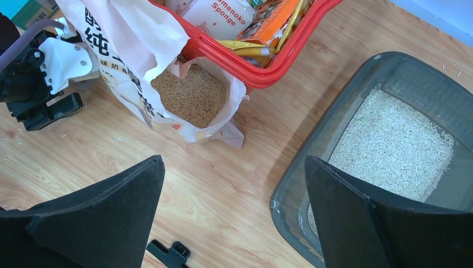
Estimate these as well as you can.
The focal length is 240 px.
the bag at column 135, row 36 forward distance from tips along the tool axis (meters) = 0.105
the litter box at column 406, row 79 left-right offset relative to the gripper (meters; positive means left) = -0.274
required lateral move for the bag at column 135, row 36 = left
